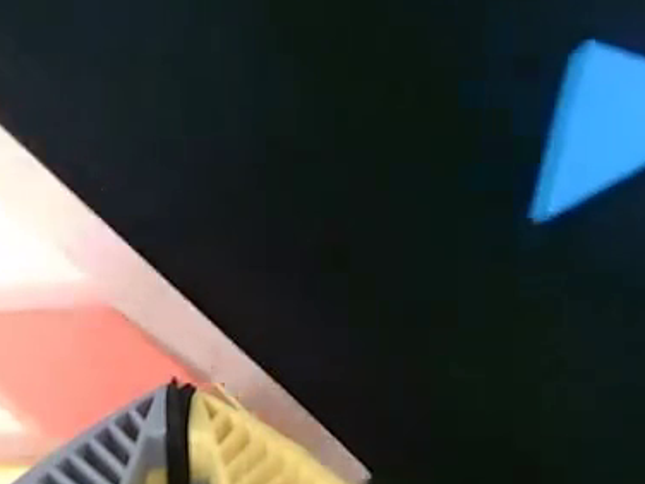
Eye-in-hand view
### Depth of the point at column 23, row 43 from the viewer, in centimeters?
13.9 centimeters

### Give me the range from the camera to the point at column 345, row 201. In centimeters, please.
14.8 centimeters

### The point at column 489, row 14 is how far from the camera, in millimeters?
155 millimeters

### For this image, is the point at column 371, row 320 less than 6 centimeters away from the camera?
no

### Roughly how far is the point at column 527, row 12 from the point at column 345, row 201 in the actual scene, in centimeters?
4.9 centimeters

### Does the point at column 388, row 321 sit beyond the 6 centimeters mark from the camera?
yes

